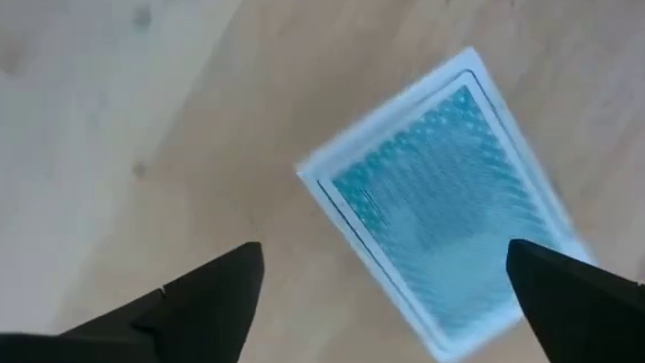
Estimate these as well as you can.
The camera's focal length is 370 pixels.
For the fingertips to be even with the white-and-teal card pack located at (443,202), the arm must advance two centimetres.
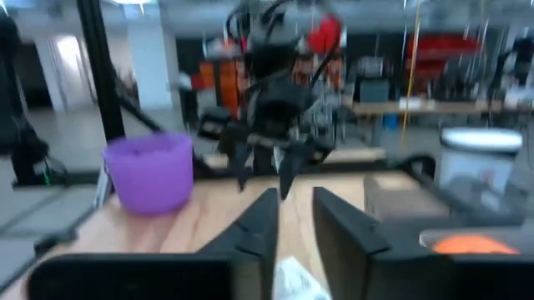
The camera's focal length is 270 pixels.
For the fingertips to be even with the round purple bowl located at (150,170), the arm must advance thirty-five centimetres.
